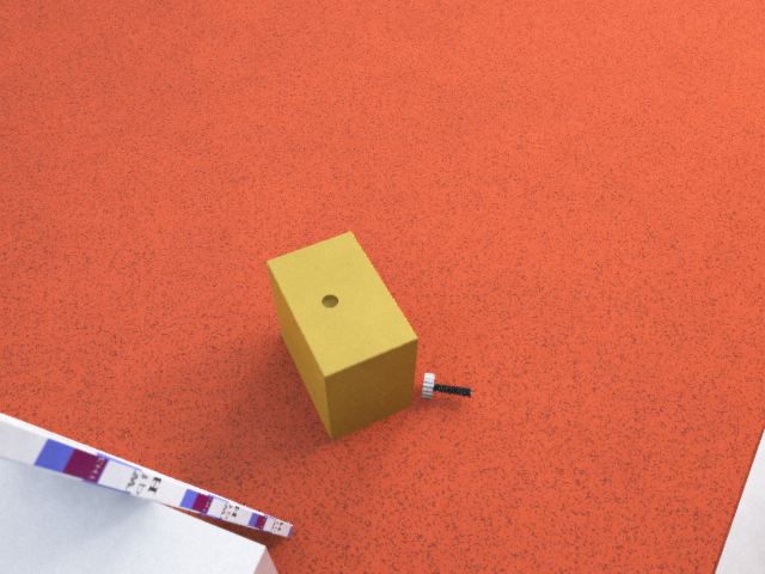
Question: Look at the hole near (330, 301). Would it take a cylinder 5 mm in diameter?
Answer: yes

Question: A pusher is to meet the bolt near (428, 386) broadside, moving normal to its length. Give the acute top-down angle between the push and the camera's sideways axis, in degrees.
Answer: 81

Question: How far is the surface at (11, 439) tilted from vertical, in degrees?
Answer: 0

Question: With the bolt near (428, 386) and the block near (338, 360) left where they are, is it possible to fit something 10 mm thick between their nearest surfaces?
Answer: no

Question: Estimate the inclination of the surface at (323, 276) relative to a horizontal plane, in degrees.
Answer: 0

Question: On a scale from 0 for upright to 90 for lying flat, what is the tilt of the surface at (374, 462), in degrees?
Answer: 90

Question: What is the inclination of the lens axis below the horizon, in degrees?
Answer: 52

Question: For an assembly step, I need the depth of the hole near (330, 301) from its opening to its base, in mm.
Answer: 4

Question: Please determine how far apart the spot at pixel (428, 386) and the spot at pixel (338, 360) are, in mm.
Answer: 73

